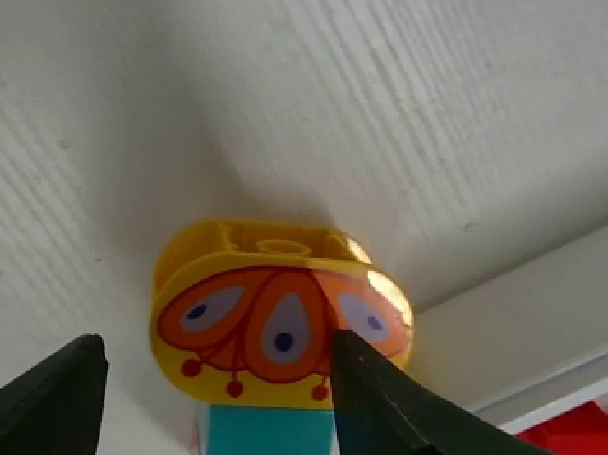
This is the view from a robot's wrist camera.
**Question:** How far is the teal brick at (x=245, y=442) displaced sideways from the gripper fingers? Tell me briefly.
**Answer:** 0.7 centimetres to the right or so.

